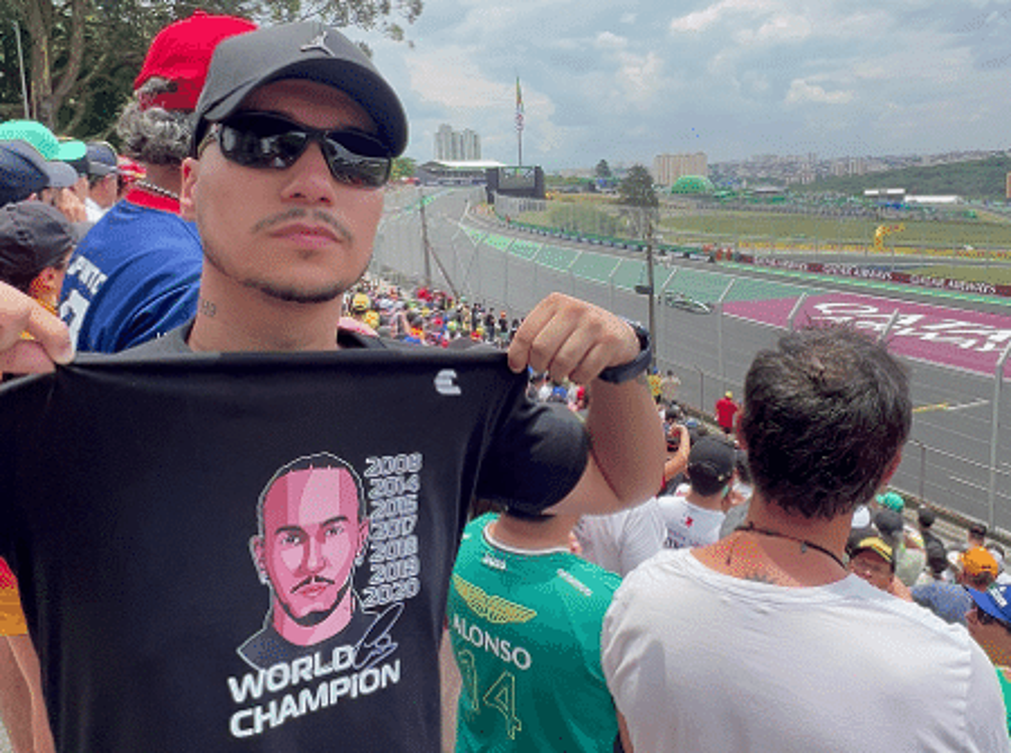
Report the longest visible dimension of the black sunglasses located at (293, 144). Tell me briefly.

About 0.150 m, I think.

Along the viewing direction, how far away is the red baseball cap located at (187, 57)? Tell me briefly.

Looks like 1.237 m.

